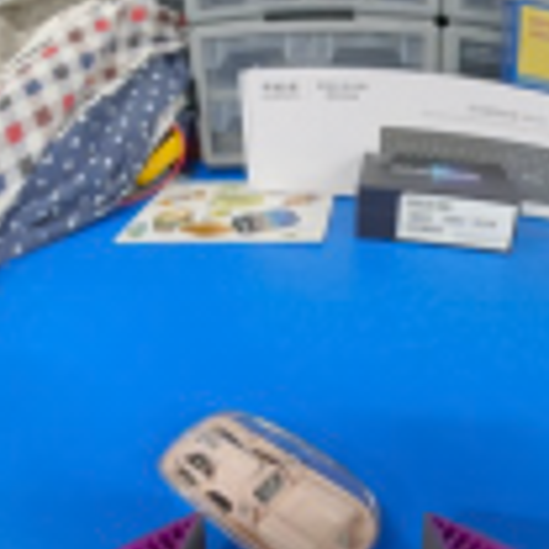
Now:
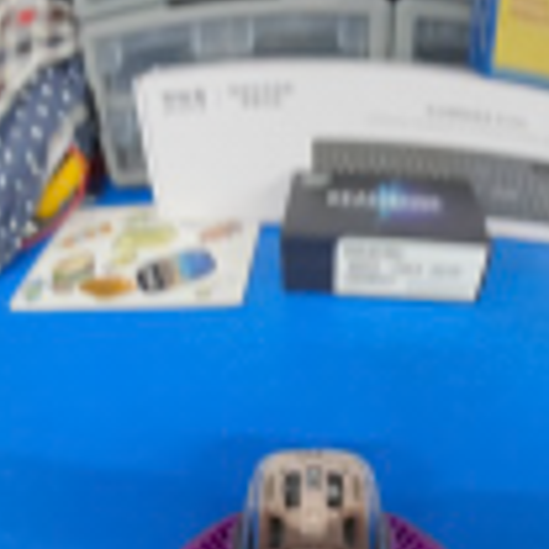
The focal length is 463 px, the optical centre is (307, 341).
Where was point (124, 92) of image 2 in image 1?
[223, 86]
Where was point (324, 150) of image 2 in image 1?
[389, 135]
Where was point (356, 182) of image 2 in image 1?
[414, 160]
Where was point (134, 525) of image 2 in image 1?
[231, 375]
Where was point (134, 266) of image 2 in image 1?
[229, 217]
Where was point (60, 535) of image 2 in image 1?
[160, 385]
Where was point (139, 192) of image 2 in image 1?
[229, 171]
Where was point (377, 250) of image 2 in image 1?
[432, 203]
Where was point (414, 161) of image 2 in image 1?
[459, 148]
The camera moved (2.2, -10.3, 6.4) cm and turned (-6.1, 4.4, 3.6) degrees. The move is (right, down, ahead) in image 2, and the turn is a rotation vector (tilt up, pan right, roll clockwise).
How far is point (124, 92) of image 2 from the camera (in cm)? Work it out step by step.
Same point in image 1: (223, 86)
Lens distortion: too large to triangulate
Depth by eye ~ 37.1 cm
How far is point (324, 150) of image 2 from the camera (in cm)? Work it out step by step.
Same point in image 1: (389, 135)
Lens distortion: too large to triangulate
Depth by eye ~ 34.5 cm
